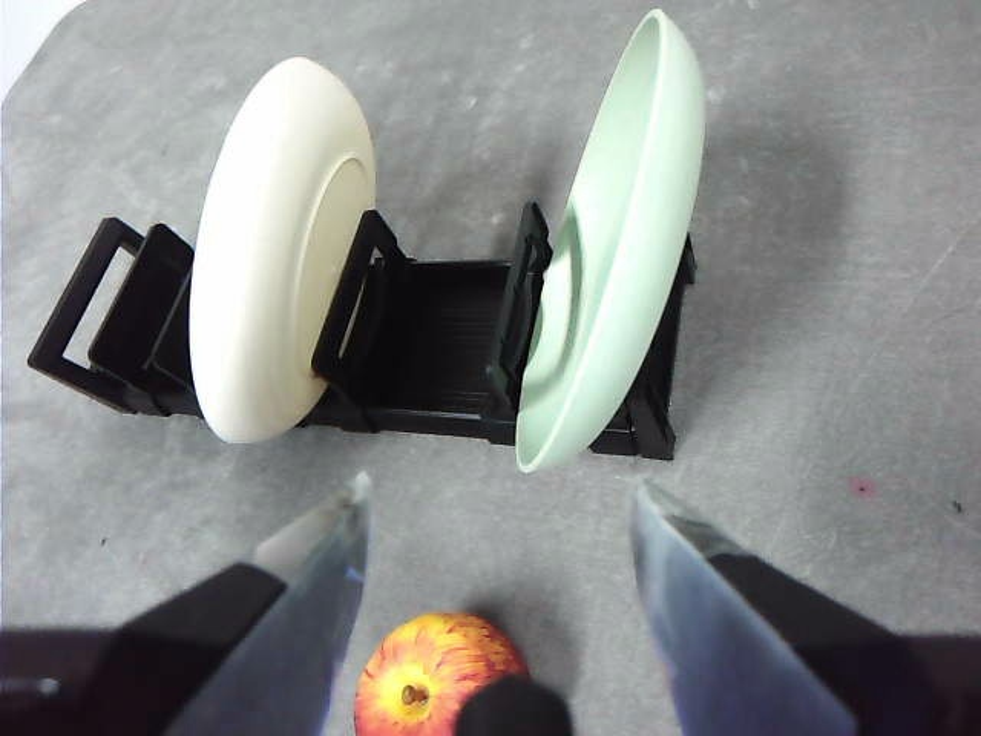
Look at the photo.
(1) Sideways and up-down adjustment to point the claw at the apple at (437, 675)? No need to be exact. Don't use digits.
Solution: left by three centimetres; down by fourteen centimetres
(2) Is the apple at (437, 675) still farther away than 20 centimetres along the line the tool tip is pointing? Answer yes or no.
Solution: no
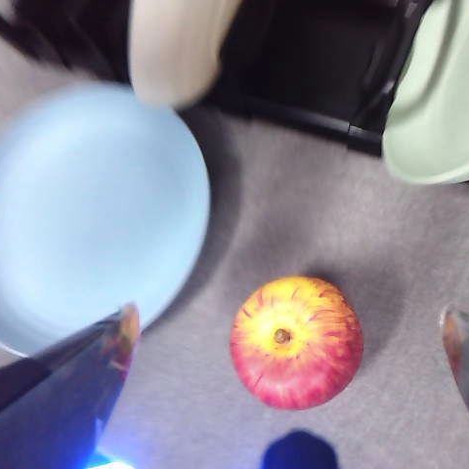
(3) Sideways and up-down adjustment to point the claw at the apple at (297, 340)? No need to be exact. Don't use digits.
Solution: right by zero centimetres; down by six centimetres
(4) Is the rack at (309, 72) still farther away than 39 centimetres along the line the tool tip is pointing? Answer yes or no.
Solution: no
